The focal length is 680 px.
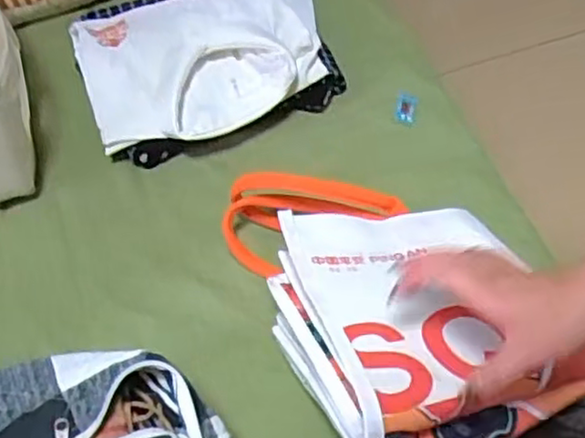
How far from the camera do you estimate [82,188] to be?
0.80 meters

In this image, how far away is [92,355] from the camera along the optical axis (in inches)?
22.57

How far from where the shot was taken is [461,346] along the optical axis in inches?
20.80

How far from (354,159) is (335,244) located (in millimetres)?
224

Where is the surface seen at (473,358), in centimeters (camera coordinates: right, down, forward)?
(13.8, 10.6, 51.9)

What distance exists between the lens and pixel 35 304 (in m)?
0.74

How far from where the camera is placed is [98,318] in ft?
2.42

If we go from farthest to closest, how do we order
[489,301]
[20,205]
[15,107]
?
[20,205] > [15,107] > [489,301]

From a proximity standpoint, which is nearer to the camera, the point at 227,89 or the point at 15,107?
the point at 15,107

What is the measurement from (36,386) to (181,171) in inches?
12.65

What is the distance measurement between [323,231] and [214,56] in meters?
0.31

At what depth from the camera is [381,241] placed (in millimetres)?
645

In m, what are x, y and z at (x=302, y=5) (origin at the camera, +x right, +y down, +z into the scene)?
(0.012, -0.273, 0.873)

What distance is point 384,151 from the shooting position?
2.641 feet

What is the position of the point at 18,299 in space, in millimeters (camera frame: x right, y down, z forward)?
(-290, 85, 734)

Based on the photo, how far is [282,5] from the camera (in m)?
0.85

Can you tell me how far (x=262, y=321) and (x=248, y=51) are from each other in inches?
12.82

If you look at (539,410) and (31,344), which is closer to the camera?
(539,410)

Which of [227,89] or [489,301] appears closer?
[489,301]

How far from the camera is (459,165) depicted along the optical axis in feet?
2.66

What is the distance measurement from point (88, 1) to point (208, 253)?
0.42 meters

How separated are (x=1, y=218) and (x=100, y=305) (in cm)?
15.6

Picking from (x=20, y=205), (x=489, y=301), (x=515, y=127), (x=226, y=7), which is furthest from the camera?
(x=515, y=127)
